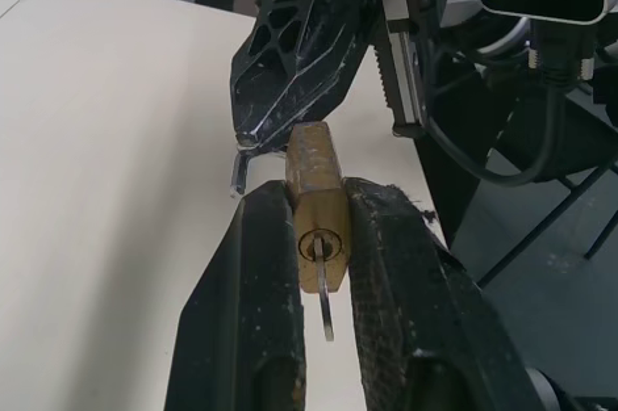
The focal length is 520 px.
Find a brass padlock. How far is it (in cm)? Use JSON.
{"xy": [317, 206], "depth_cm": 9.3}
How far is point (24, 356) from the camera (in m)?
0.226
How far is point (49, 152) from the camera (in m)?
0.329
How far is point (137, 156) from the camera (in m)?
0.346
